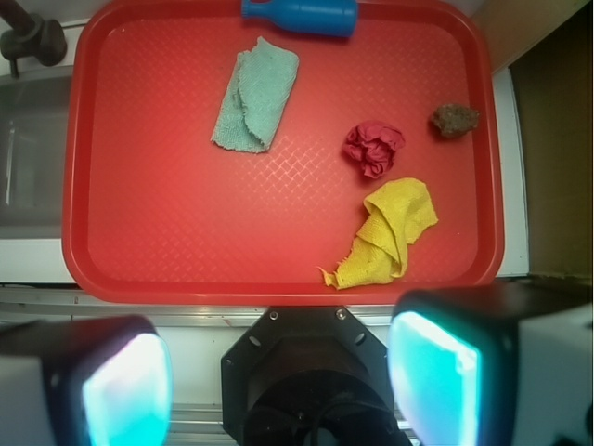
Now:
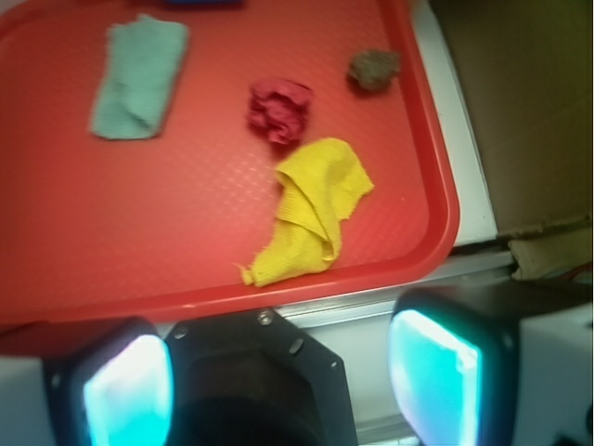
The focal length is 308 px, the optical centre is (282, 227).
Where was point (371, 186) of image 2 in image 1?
[436, 220]
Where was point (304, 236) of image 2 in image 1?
[382, 256]
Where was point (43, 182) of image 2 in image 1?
[166, 177]
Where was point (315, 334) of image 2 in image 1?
[375, 331]
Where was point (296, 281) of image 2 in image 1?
[366, 288]
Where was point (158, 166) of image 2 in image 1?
[264, 178]
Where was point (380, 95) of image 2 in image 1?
[454, 142]
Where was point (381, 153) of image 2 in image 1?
[448, 193]
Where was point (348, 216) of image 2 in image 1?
[413, 242]
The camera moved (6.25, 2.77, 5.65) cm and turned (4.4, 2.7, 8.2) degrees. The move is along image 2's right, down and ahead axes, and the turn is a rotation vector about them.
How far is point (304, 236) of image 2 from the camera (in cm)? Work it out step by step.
Match in image 1: (382, 256)
Lens distortion: small
Without the rotation = (382, 256) rotated by (-4.4, -2.7, -8.2) degrees = (372, 266)
Disparity in x = 372 - 304 = 68 px
Pixels from centre = 372 - 282 = 90 px
Depth = (focal length * move right - pixels from centre * move ahead) / disparity = (308 * 6.25 - 90 * 5.65) / 68 = (1925 - 508.5) / 68 = 1416.5 / 68 = 20.8 cm
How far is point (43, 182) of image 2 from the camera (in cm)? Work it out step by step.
Match in image 1: (166, 177)
Lens distortion: too large to triangulate
Estimated depth ≈ 23.3 cm
